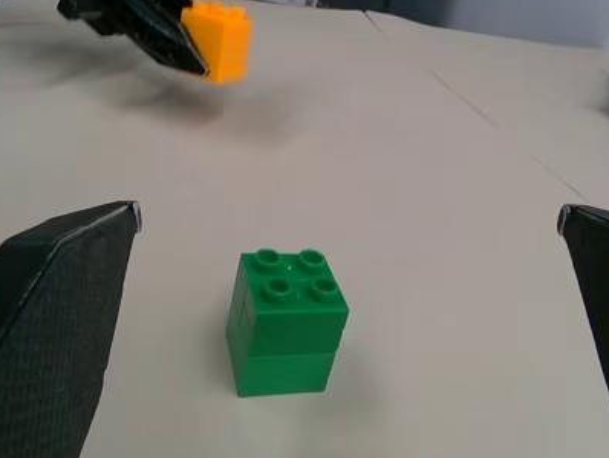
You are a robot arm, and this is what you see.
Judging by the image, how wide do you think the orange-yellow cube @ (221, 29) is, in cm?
~3.3 centimeters
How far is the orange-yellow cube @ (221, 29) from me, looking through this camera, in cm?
~34.4 centimeters
